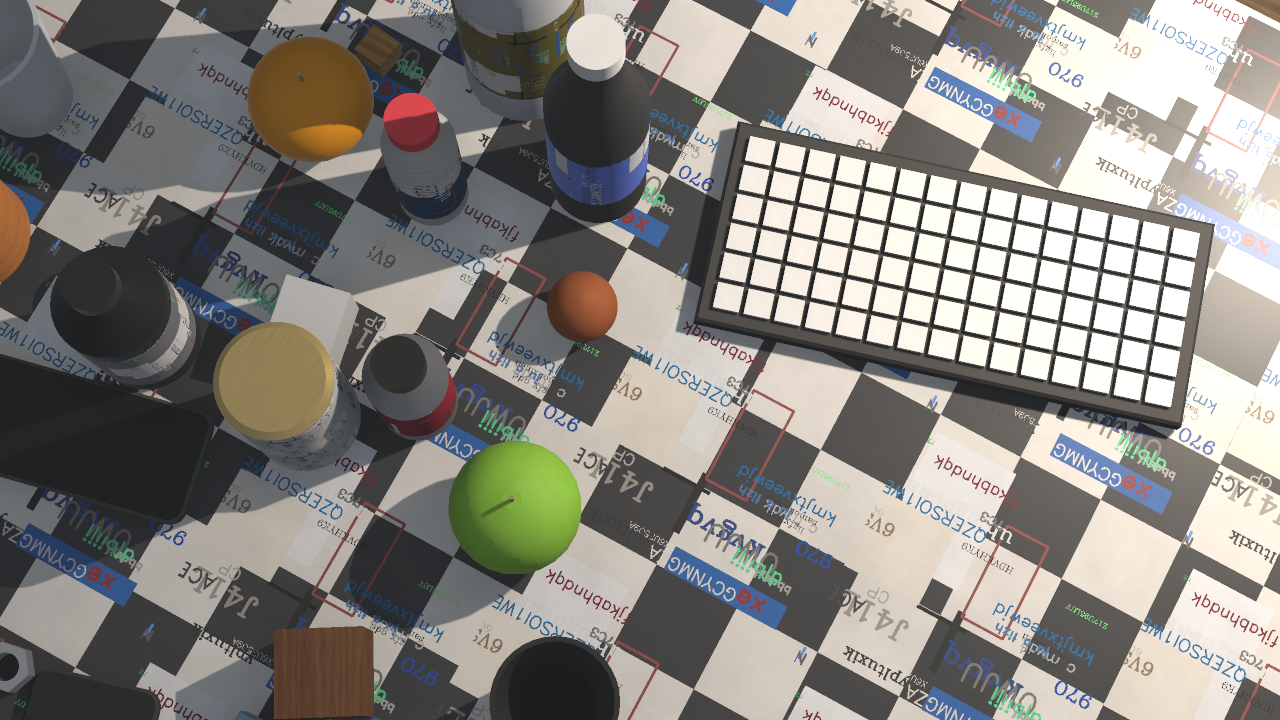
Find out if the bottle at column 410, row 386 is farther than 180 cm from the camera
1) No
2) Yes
1)
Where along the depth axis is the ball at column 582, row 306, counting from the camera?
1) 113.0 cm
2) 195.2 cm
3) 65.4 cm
1)
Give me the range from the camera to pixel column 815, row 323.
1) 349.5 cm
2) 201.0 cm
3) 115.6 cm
3)
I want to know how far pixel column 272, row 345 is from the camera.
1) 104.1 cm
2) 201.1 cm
1)
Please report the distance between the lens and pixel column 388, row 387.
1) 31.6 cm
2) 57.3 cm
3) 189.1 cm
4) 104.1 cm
4)
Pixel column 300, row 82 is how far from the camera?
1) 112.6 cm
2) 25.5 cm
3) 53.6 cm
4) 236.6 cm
1)
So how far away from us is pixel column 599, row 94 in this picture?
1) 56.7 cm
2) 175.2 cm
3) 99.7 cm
3)
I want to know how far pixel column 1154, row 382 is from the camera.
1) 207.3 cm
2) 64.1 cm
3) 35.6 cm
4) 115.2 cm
4)
